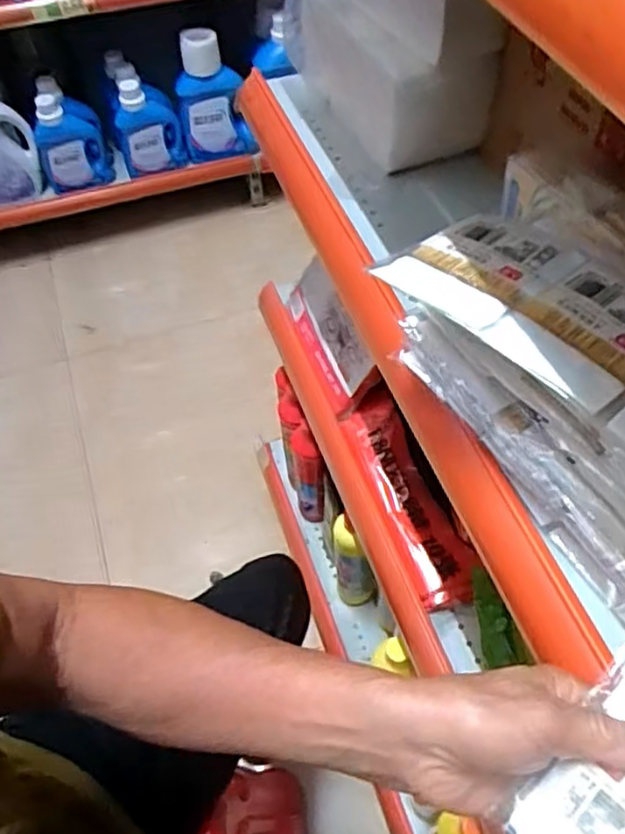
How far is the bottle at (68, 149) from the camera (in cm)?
152.2
